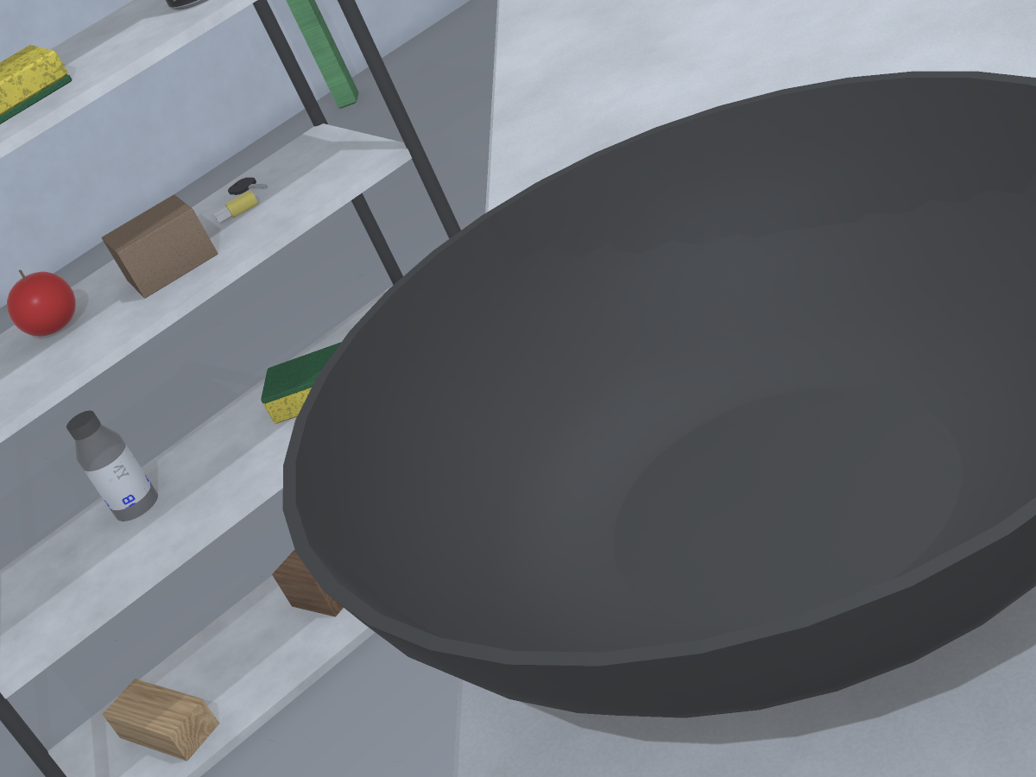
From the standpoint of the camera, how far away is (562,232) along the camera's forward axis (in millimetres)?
403

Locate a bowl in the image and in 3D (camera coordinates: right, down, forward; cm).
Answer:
(701, 409), at (4.5, 0.5, 38.3)

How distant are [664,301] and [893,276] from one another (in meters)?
0.059

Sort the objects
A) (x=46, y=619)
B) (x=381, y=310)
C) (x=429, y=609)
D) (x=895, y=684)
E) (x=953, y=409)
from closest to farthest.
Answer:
1. (x=895, y=684)
2. (x=429, y=609)
3. (x=953, y=409)
4. (x=381, y=310)
5. (x=46, y=619)

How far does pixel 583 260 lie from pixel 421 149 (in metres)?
1.124

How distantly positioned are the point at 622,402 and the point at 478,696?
3.54 inches

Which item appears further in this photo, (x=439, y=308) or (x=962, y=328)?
(x=439, y=308)

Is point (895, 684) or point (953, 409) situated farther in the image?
point (953, 409)

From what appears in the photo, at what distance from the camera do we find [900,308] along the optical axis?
37.4cm

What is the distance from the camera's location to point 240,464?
156.2 centimetres

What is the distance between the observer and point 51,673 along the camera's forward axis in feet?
5.875

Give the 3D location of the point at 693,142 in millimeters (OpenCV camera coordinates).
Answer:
(45, -64, 399)

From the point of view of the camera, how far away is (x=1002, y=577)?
0.244 m

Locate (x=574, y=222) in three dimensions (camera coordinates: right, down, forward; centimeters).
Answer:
(1.5, -4.3, 40.3)

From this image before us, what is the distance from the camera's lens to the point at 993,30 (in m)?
0.499

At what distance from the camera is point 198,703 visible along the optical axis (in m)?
1.561

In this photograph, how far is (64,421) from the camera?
7.602ft

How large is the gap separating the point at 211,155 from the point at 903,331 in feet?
8.886
